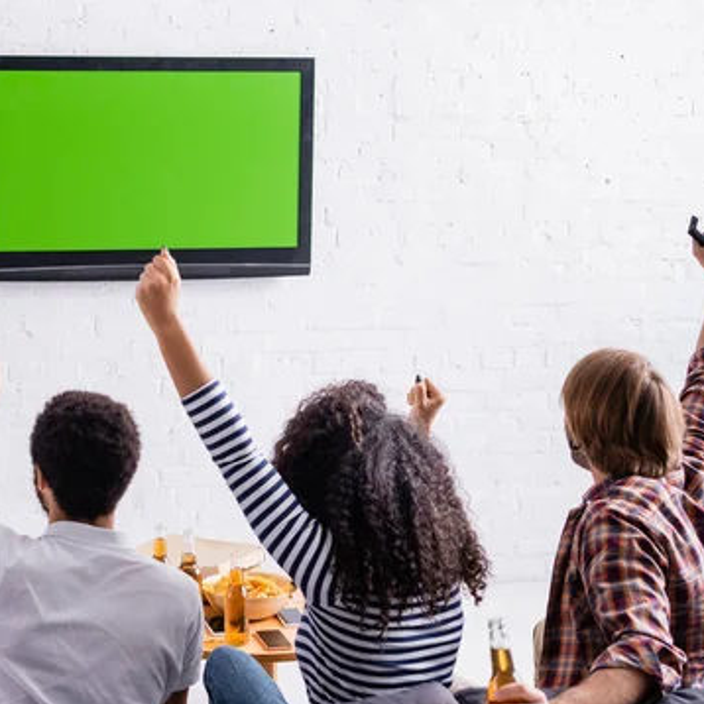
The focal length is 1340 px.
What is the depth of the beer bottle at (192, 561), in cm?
290.2
